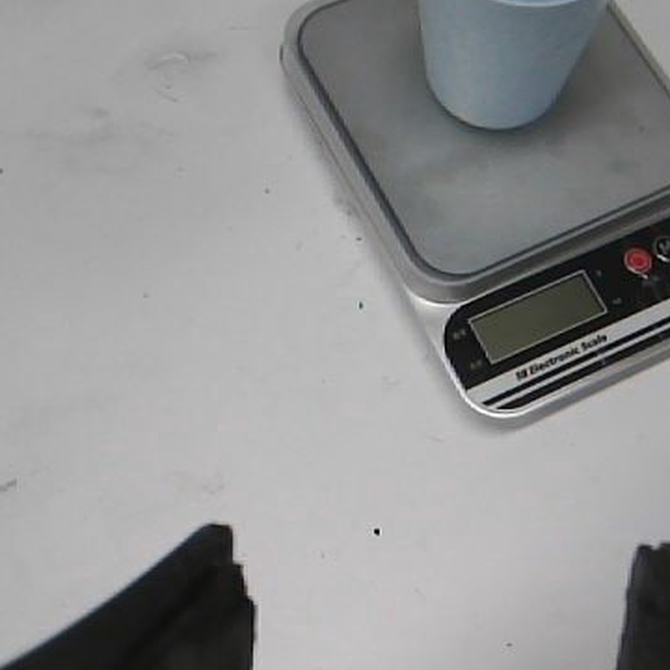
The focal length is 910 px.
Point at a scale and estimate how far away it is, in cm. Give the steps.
Location: (570, 246)
Edge pixels: (377, 239), (668, 84)
Size in the image = √((668 - 377)² + (239 - 84)²) = 330 px
Real size ≈ 14.3 cm
Depth = focal length · real size / size in the image = 910 · 14.3 / 330 = 39.4 cm
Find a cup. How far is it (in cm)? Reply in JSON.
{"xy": [503, 45], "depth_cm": 31.6}
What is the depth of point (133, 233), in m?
0.39
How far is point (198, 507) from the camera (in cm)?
34.7
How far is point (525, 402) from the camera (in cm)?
35.4
